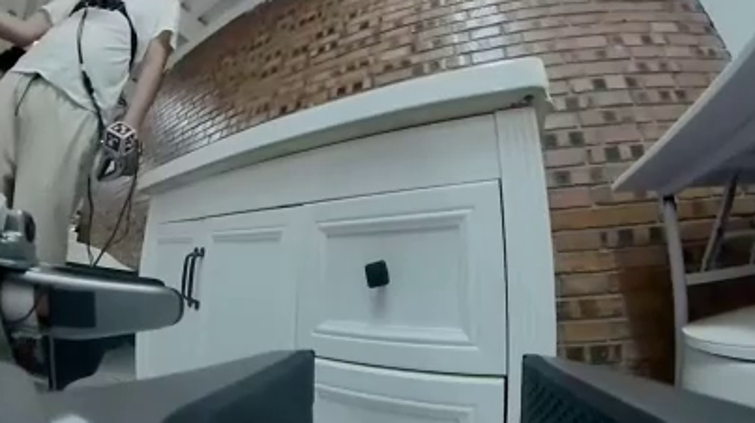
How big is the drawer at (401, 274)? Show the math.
Physical span: about 21.0 cm
Endpoints: (401, 193), (401, 367)
Apparent span = 367 - 193 = 174 px
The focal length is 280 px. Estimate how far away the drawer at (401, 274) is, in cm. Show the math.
Depth = focal length * physical span / apparent span = 280 * 21.0 / 174 = 33.8 cm
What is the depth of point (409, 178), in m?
0.36
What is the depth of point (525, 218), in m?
0.29
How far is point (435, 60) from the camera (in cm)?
95.5
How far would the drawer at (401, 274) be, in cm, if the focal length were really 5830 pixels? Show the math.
Depth = focal length * physical span / apparent span = 5830 * 21.0 / 174 = 703.6 cm
